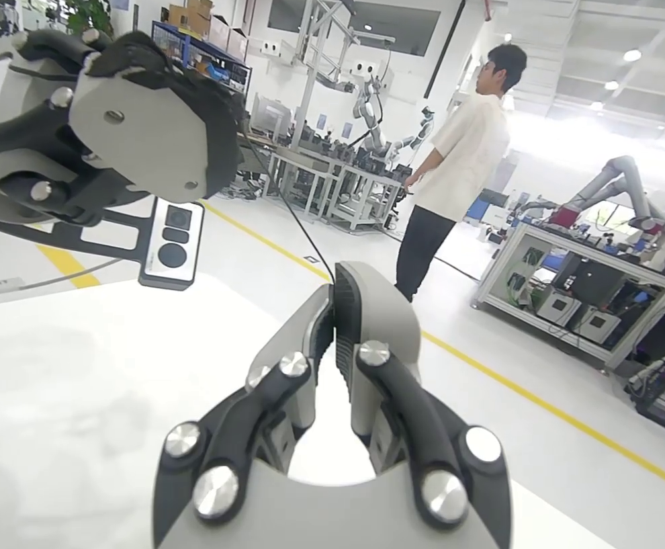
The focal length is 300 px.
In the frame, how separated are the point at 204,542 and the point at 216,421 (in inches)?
1.01

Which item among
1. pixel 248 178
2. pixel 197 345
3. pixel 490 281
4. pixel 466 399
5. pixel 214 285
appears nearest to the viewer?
pixel 197 345

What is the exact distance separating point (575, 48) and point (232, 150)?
7.252 meters

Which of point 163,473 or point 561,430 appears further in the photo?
point 561,430

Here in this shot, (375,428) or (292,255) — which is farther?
(292,255)

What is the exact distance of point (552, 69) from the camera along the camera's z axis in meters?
5.221

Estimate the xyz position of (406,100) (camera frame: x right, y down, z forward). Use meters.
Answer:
(1.411, -3.323, 5.805)

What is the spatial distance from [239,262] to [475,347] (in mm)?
1919

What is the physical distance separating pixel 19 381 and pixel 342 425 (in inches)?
14.30

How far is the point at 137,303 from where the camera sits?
48.1 cm

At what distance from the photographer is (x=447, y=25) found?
5448 mm

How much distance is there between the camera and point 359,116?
11.639 ft

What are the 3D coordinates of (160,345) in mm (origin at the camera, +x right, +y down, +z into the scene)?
(-243, 102, 419)

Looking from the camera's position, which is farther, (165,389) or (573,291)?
(573,291)

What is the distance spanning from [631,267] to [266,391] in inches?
132.70

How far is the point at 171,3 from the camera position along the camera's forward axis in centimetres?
418.2

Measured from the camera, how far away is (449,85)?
5574mm

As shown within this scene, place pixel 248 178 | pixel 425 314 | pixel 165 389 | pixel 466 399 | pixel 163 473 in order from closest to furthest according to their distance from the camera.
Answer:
pixel 163 473, pixel 165 389, pixel 466 399, pixel 425 314, pixel 248 178

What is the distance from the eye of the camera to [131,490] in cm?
25.7

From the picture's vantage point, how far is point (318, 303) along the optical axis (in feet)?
0.370

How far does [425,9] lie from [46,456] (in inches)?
293.74

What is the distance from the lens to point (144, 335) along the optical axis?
0.424m

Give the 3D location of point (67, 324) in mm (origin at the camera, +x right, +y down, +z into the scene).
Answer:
(-351, 67, 394)
